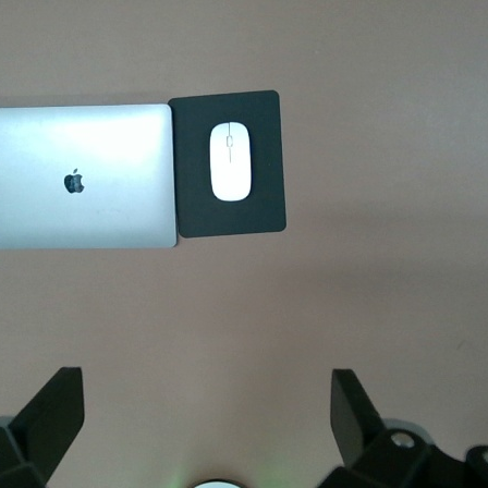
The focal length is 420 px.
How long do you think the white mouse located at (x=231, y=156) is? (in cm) approximately 11.3 centimetres
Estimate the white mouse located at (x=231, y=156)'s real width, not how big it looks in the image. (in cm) approximately 5.9 centimetres
